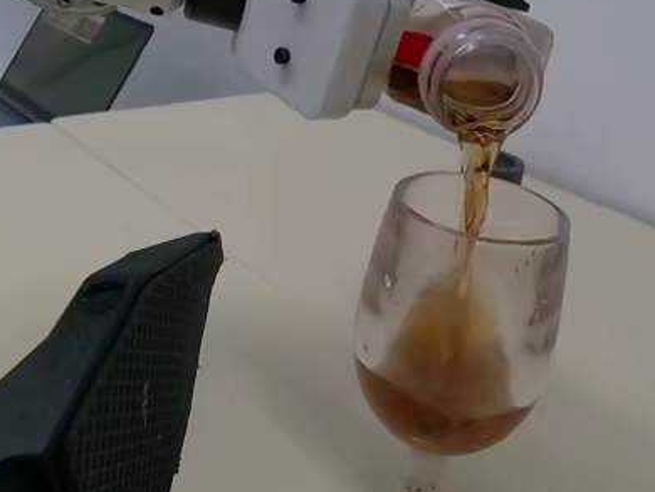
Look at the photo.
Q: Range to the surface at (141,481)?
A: Approximately 75 millimetres
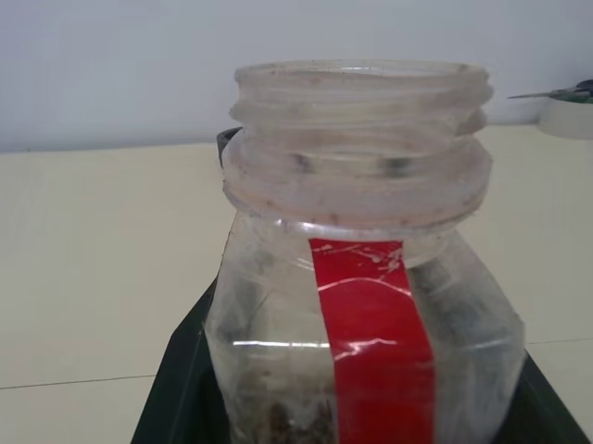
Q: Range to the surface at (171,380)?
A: Approximately 61 millimetres
